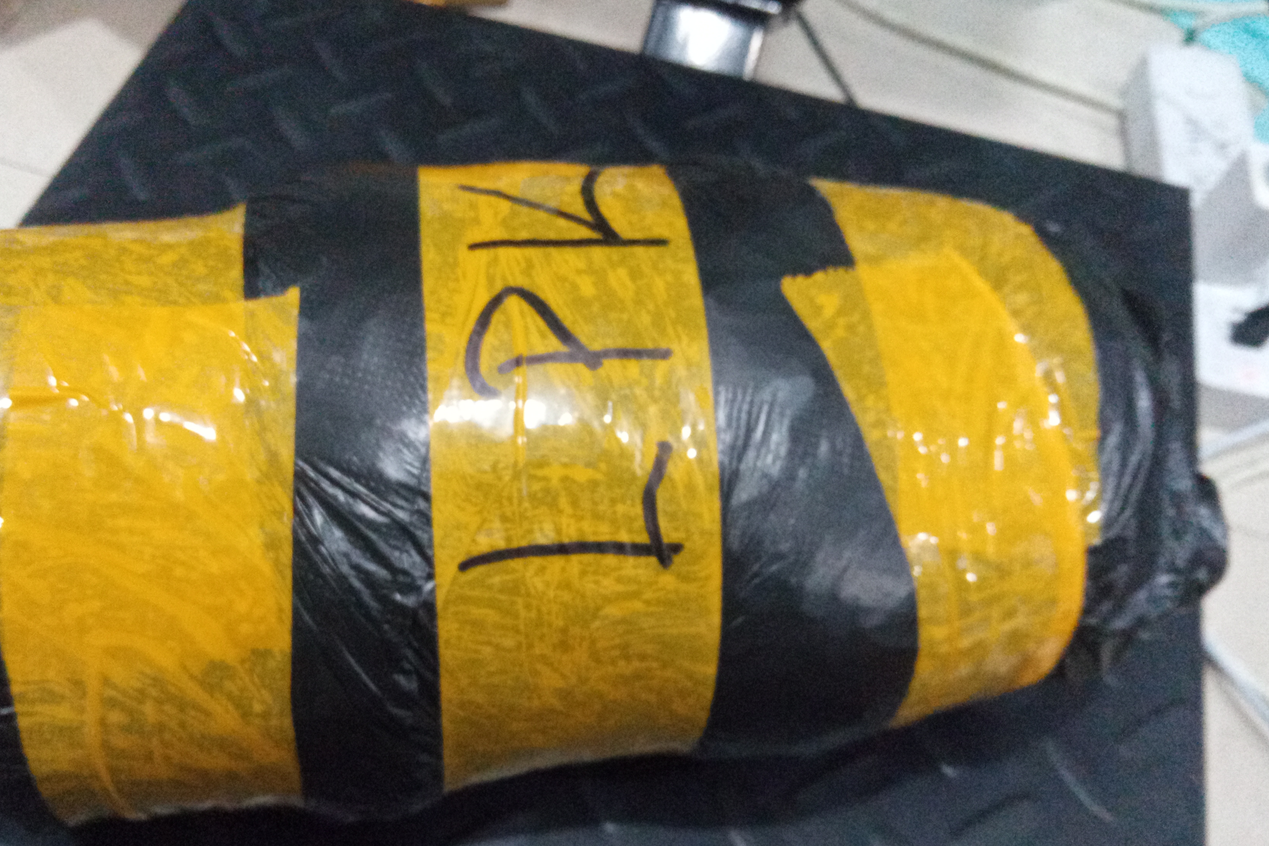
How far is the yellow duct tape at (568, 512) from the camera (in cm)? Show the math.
Endpoints: (564, 162), (584, 760)
Physical span ≈ 11.9 cm
Span in the image = sqrt((584 - 564)^2 + (760 - 162)^2) = 598 px
Focal length ≈ 1270 px
Depth = focal length * physical span / span in the image = 1270 * 11.9 / 598 = 25.3 cm
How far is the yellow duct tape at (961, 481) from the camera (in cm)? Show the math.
Endpoints: (885, 188), (1015, 689)
Physical span ≈ 10.8 cm
Span in the image = sqrt((1015 - 885)^2 + (689 - 188)^2) = 518 px
Depth = focal length * physical span / span in the image = 1270 * 10.8 / 518 = 26.5 cm
